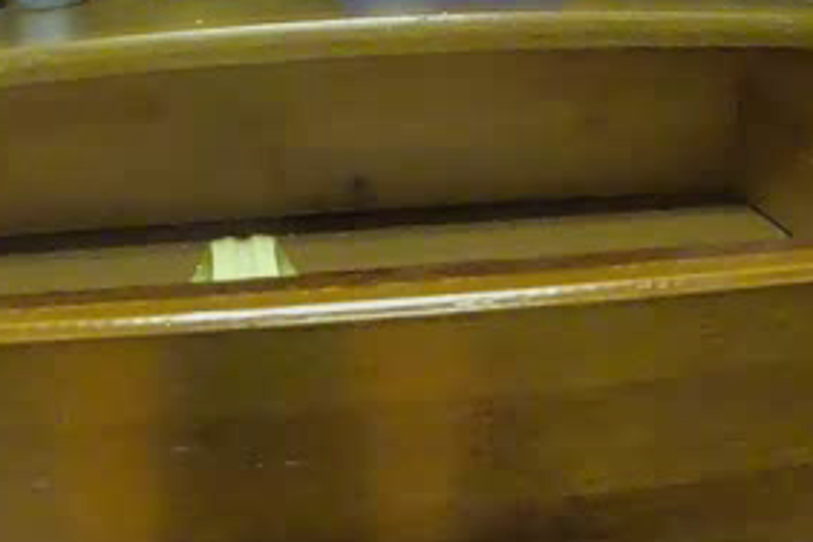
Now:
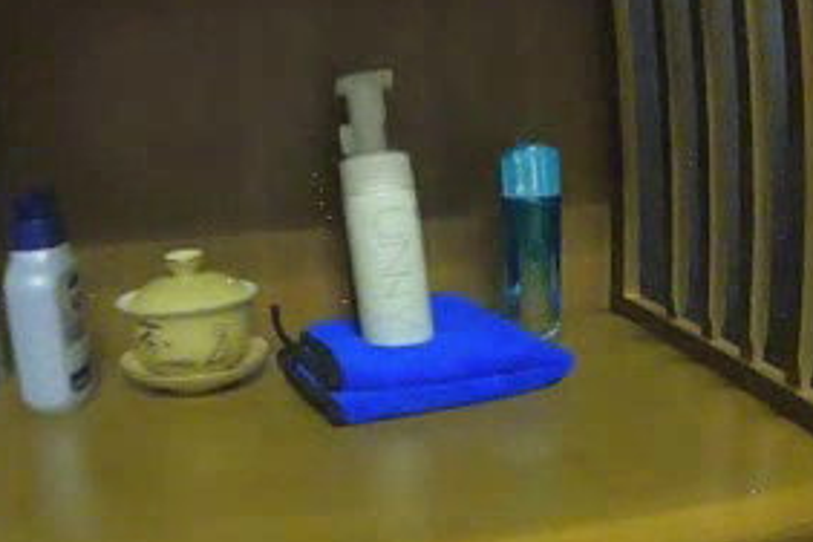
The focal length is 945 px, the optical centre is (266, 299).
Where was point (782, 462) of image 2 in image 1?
[795, 5]
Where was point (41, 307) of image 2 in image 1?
out of view
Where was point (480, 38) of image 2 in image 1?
out of view
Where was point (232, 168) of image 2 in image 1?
out of view
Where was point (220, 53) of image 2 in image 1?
out of view
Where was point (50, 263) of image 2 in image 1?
out of view
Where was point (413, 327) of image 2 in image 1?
out of view
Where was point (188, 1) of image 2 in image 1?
out of view
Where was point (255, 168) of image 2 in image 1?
out of view
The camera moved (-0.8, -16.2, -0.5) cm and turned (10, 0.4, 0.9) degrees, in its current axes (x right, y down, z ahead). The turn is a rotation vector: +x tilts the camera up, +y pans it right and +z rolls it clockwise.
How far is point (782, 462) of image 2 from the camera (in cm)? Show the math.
Match in image 1: (795, 5)
Lens distortion: too large to triangulate
Estimated depth ≈ 36.0 cm
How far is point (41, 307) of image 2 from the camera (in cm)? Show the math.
Match in image 1: out of view, so can't triangulate
Estimated depth ≈ 49.8 cm
